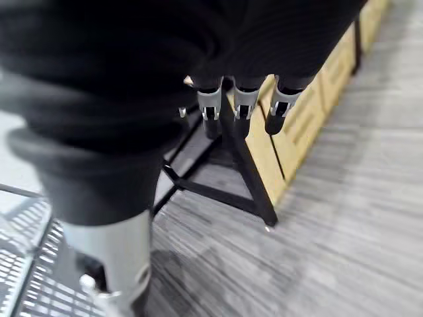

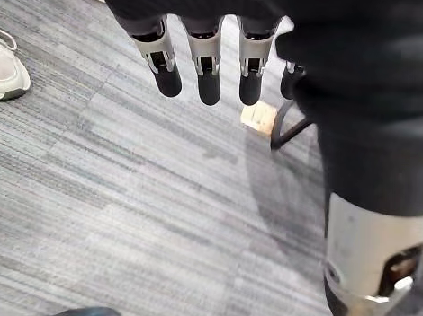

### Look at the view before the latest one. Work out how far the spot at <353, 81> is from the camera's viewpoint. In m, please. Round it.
Depth: 1.11 m.

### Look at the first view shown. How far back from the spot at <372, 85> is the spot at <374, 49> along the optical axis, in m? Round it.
0.21 m more distance.

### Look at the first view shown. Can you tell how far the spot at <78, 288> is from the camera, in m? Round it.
The depth is 0.47 m.

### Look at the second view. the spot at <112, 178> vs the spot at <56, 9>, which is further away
The spot at <56, 9> is more distant.

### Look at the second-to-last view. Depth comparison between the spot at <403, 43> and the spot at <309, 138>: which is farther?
The spot at <403, 43> sits farther back.

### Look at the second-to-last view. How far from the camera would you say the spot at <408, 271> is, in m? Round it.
That's 0.49 m.

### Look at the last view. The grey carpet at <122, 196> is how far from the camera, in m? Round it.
Its depth is about 0.57 m.

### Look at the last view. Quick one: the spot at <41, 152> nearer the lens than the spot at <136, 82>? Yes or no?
Yes.

